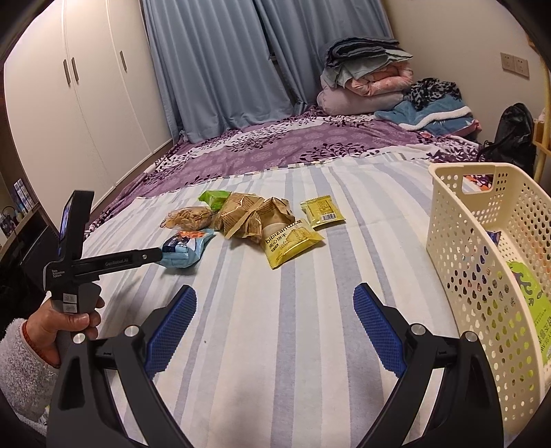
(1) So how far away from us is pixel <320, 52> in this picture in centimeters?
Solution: roughly 114.8 cm
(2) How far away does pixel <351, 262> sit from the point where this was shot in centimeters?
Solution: roughly 24.2 cm
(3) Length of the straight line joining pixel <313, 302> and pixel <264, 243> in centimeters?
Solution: roughly 11.9 cm
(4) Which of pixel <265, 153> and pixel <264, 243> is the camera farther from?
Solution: pixel <265, 153>
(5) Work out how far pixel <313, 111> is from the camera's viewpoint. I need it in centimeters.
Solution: roughly 131.3 cm
